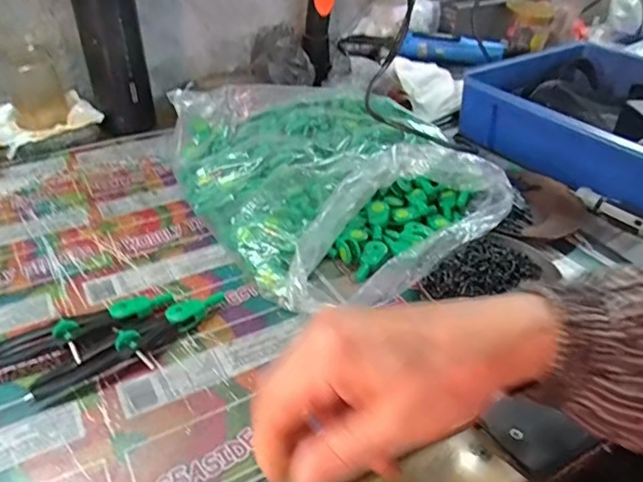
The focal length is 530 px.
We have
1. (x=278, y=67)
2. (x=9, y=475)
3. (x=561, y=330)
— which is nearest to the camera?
(x=561, y=330)

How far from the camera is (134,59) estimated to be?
0.622m

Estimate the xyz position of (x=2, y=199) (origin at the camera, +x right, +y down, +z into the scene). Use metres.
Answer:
(-0.320, -0.042, 0.530)

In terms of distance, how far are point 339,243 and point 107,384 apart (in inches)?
8.33

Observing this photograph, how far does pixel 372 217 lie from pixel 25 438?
31.4 centimetres

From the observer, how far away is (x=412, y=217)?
49.7 cm

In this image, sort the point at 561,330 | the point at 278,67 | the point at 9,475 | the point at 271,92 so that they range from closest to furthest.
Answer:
the point at 561,330, the point at 9,475, the point at 271,92, the point at 278,67

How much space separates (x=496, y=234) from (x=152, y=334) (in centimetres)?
30.1

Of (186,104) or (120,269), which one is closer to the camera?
(120,269)

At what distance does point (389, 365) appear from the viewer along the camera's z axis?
8.47 inches

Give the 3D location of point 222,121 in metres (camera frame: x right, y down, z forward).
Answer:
(-0.108, -0.131, 0.578)

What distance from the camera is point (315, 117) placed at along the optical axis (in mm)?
585

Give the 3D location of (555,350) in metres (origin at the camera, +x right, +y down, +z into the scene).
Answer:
(0.098, 0.046, 0.222)

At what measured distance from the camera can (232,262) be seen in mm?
452

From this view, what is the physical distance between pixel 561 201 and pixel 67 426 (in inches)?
18.66

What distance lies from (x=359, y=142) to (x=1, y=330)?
36.0 cm

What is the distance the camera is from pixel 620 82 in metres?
0.752

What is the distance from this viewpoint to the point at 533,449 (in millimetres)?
308

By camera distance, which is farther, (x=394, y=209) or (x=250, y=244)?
(x=394, y=209)

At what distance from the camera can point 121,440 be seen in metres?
0.315

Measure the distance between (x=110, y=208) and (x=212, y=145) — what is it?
4.79 inches

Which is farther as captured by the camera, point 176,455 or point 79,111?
point 79,111

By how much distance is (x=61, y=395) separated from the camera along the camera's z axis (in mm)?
337
